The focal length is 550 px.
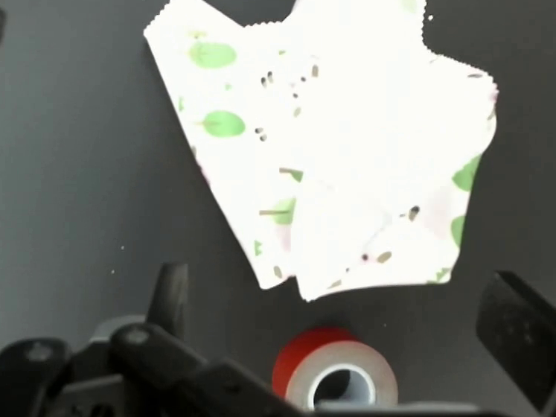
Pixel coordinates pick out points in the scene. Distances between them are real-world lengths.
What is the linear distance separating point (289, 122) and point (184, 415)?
16.1cm

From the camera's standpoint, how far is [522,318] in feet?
0.465

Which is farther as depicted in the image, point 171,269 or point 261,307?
point 261,307

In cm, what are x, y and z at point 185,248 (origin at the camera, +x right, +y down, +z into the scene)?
(-4.2, 1.8, 24.7)

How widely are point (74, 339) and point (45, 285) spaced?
0.027 m

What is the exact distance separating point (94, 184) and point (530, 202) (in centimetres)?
21.5

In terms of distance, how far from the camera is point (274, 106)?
233mm

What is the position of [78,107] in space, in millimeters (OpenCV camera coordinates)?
(-86, -43, 230)

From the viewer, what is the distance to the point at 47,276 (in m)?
0.232

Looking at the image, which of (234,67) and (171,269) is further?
(234,67)

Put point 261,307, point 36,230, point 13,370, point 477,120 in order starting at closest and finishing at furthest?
point 13,370 < point 477,120 < point 36,230 < point 261,307

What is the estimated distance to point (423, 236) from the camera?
20.9cm

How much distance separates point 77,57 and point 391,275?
158 millimetres

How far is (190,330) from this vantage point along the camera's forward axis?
0.822ft

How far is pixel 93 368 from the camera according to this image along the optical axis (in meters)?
0.109

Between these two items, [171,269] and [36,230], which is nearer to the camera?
[171,269]

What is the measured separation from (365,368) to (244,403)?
0.173 meters

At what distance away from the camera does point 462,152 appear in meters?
0.205

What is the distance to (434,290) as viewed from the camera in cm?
28.1

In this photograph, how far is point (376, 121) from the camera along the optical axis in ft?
0.707

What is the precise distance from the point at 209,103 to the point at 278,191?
0.048 metres

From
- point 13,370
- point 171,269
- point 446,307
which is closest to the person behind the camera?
point 13,370

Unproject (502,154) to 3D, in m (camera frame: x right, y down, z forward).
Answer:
(0.111, -0.027, 0.282)
